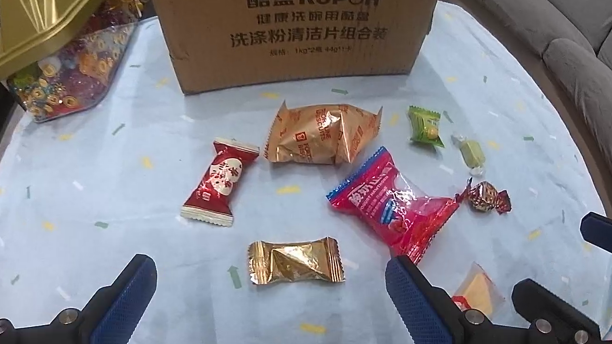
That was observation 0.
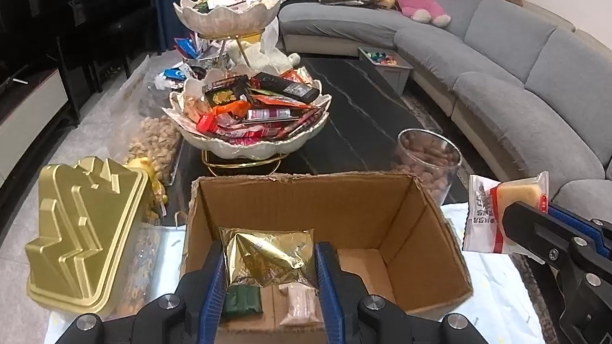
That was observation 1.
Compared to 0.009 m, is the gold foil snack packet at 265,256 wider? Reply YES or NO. YES
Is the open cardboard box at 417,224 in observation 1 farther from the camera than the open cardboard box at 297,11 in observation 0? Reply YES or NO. YES
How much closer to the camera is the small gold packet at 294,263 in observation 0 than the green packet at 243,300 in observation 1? 0.141 m
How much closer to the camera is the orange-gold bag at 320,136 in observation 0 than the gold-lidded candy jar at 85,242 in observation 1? 0.055 m
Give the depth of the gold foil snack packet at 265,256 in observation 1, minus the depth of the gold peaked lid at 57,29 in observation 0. -0.064 m
